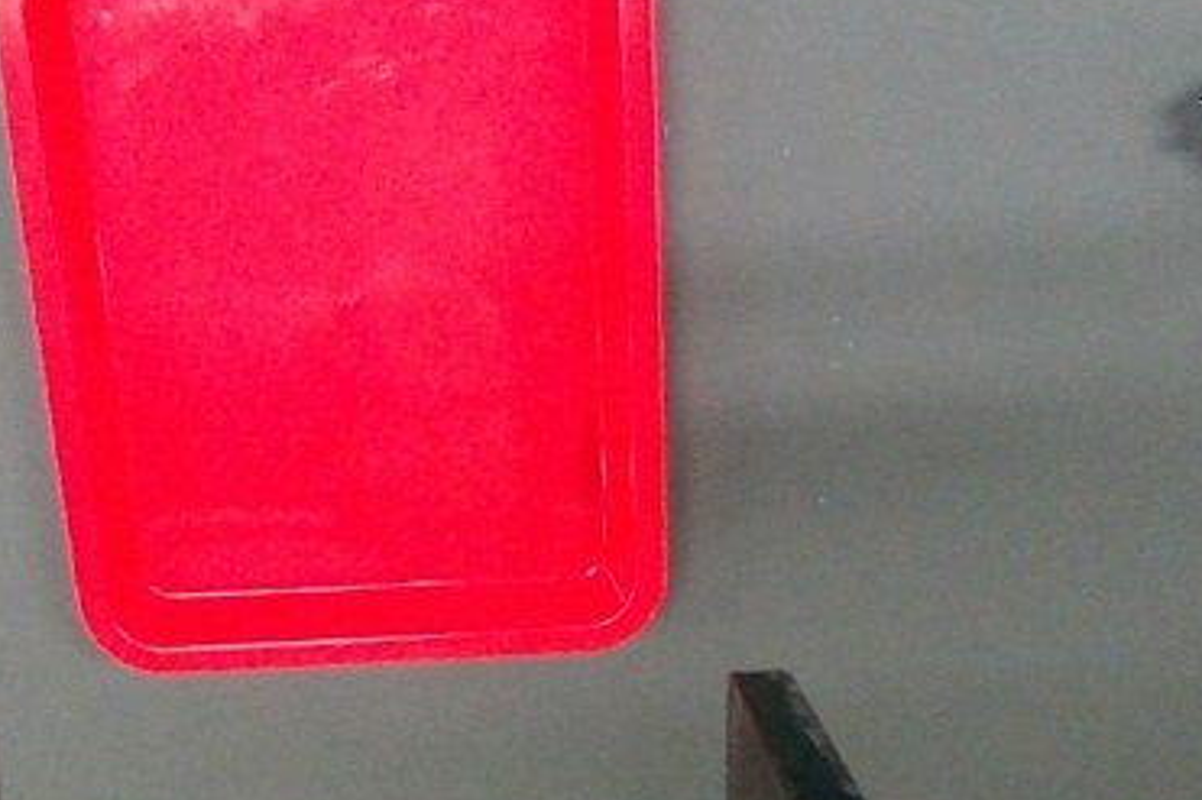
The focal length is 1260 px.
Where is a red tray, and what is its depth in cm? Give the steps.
Location: (332, 283)
Opposite edges: (33, 309), (663, 262)
Size in pixels = sqrt((663 - 33)**2 + (309 - 262)**2) = 632 px
Physical size ~ 27.2 cm
Distance = focal length * physical size / size in pixels = 1260 * 27.2 / 632 = 54.2 cm
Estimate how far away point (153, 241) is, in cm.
55.4
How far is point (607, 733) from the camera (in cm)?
61.1
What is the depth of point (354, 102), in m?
0.538
